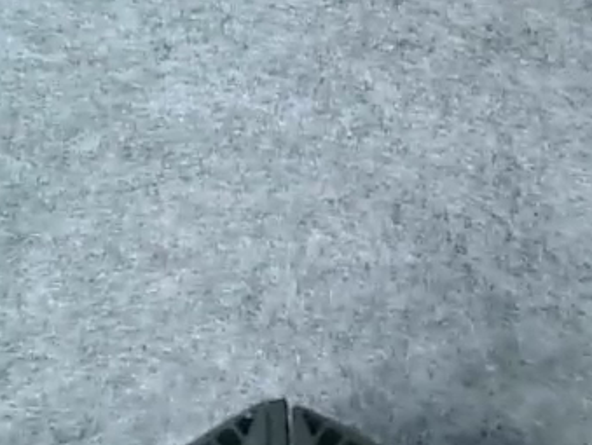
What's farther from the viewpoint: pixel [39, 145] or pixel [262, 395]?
Ranking pixel [39, 145] and pixel [262, 395] by depth, the farther comes out as pixel [39, 145].

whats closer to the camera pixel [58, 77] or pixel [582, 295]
Of pixel [58, 77] and pixel [582, 295], the shallower in depth is pixel [582, 295].

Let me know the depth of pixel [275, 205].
From the lens, pixel [275, 205] is about 8.3 inches away.

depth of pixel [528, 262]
Pixel [528, 262] appears at a camera distance of 8.0 inches.

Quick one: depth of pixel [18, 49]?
From where the picture was taken, pixel [18, 49] is about 9.3 inches away.

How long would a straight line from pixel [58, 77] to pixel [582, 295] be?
Measured point to point, pixel [58, 77] and pixel [582, 295] are 6.1 inches apart.

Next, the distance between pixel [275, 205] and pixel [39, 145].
Pixel [275, 205] and pixel [39, 145] sit about 2.6 inches from each other.

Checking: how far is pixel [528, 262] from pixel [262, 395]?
The direct distance between pixel [528, 262] and pixel [262, 395] works out to 3.1 inches.

